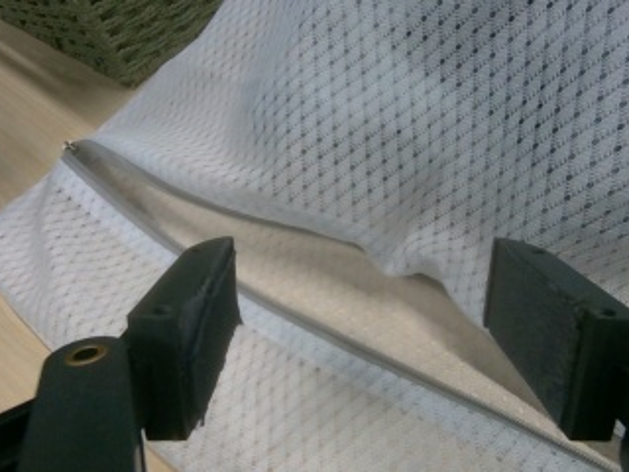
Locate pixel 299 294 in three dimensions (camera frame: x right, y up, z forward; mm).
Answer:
(-6, -26, 190)

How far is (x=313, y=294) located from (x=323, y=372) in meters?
0.036

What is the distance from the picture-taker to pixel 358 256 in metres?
0.195

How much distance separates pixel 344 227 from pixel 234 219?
6.3 cm

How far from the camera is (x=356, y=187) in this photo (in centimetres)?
17.4

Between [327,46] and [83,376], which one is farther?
[327,46]

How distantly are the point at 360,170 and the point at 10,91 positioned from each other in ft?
0.920

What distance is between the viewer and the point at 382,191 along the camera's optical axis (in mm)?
171

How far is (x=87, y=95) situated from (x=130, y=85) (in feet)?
0.100

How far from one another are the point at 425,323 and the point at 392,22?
0.381ft

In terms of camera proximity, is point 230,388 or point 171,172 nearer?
point 230,388

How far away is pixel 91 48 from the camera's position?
28.3 cm

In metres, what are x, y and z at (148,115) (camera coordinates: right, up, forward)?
(-0.094, 0.069, 0.244)

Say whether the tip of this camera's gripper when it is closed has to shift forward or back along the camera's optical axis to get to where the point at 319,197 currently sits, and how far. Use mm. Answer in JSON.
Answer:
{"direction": "forward", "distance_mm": 68}

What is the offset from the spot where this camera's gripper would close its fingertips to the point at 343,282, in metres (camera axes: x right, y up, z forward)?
(0.001, -0.014, 0.077)

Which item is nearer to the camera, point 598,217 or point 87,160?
point 598,217

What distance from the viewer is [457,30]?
14.3cm

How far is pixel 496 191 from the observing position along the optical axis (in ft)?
0.509

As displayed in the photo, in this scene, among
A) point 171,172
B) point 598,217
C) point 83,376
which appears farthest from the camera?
point 171,172

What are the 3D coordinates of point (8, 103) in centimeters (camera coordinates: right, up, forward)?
(-21.2, 9.2, 29.9)

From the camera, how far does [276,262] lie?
0.656ft

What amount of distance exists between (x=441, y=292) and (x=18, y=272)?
206mm

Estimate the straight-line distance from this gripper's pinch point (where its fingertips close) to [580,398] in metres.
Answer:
0.058

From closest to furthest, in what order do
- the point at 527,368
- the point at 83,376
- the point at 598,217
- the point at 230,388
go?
the point at 83,376, the point at 527,368, the point at 598,217, the point at 230,388

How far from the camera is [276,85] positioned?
17.8cm

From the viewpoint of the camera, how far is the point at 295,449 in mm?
157

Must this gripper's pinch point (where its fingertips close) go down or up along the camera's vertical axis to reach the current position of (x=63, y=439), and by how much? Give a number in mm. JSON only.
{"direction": "down", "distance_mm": 18}
